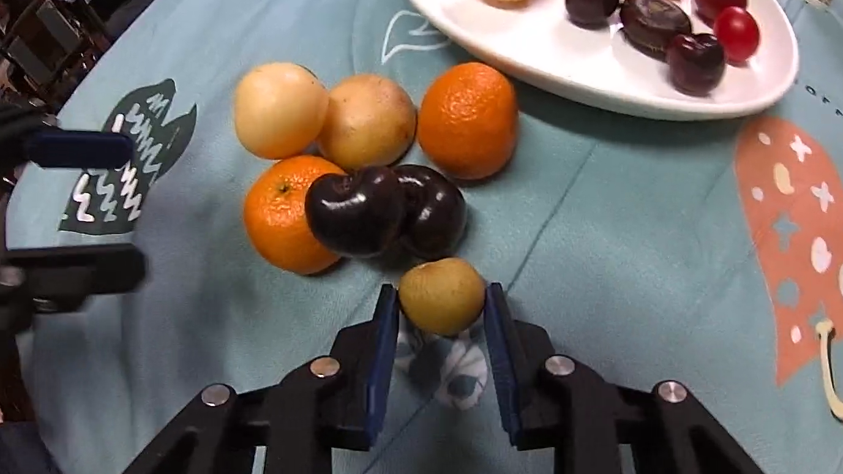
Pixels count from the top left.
<question>would the small yellow fruit @ column 443, row 293 be more than 0.01 m across
Write 1 for yes and 0 for no.</question>
<answer>1</answer>
<question>Is the small yellow fruit @ column 443, row 293 farther from the camera than the red tomato @ column 736, row 28, or is it the other way around?</question>
<answer>the red tomato</answer>
<question>Any idea how far the red tomato @ column 736, row 28 is from the small yellow fruit @ column 443, row 293 in m?</question>
<answer>0.204 m</answer>
